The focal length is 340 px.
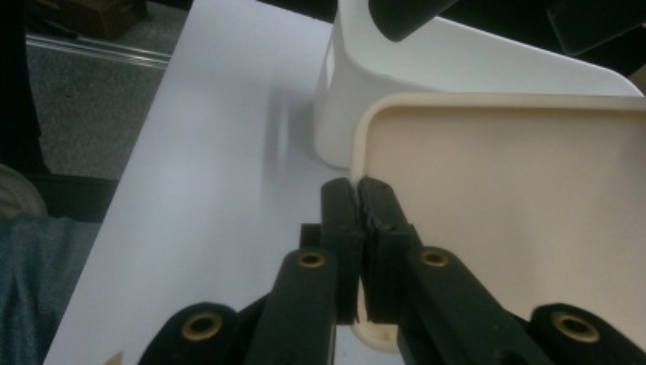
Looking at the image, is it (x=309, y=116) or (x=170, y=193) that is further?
(x=309, y=116)

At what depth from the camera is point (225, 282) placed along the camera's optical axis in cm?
19.2

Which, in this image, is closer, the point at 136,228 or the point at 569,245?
the point at 569,245

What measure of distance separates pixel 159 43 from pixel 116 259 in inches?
50.51

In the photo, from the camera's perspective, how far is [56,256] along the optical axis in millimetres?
240

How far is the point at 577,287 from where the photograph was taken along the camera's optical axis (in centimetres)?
10.8

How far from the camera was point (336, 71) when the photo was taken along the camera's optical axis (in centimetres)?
20.3

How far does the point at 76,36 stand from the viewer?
1137 millimetres

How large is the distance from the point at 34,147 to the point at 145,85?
83.4cm

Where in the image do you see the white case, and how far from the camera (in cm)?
(461, 68), 28.8 cm

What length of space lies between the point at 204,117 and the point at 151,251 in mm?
110

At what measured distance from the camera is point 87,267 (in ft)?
0.581

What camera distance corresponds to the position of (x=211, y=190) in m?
0.222

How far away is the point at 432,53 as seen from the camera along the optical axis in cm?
27.5

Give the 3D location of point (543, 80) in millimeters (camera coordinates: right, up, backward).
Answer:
(206, 95, -310)

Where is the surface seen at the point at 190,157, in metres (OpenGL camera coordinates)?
(-0.092, 0.017, -0.232)

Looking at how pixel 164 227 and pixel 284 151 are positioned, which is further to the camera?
pixel 284 151
